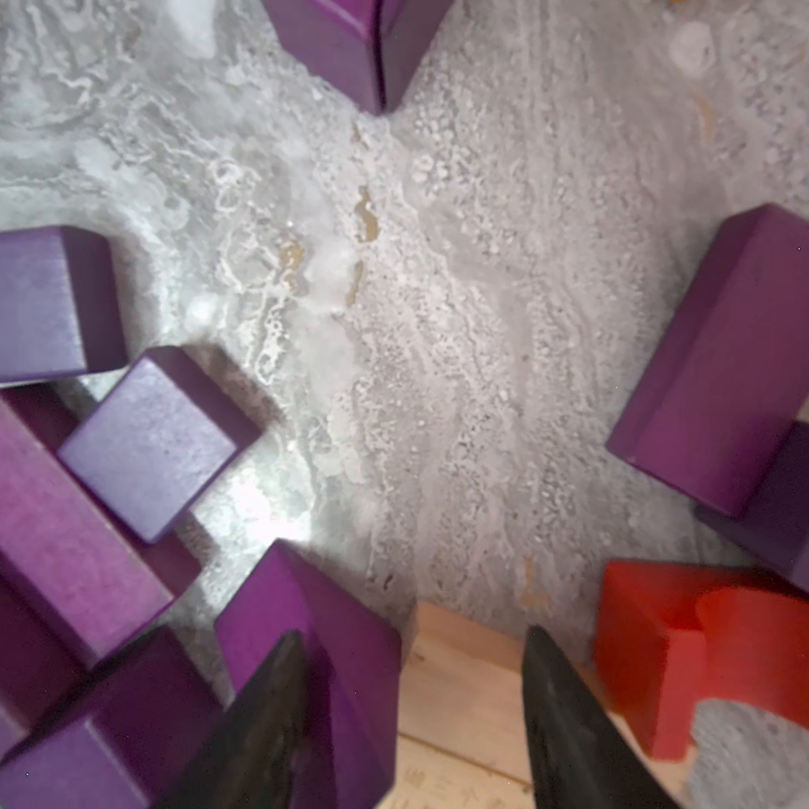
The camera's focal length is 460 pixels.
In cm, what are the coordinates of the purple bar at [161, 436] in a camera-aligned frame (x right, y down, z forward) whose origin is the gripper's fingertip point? (-5.4, -4.3, 0.4)
